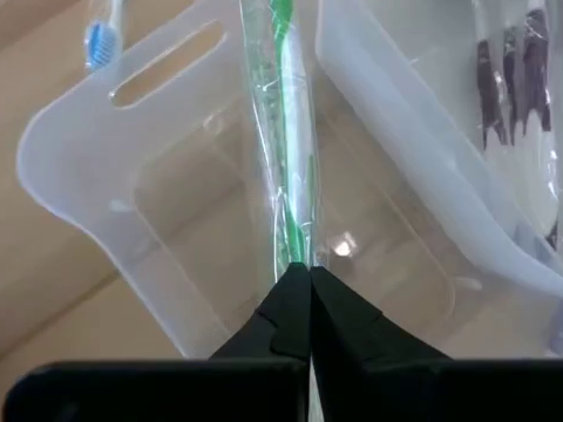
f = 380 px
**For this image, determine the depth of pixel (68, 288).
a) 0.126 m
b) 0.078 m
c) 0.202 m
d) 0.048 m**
c

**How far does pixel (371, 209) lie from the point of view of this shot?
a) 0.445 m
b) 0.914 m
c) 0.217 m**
c

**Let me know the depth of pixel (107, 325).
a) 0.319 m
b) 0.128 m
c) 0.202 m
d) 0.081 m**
c

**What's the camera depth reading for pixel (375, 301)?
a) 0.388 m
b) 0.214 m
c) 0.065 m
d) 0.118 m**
b

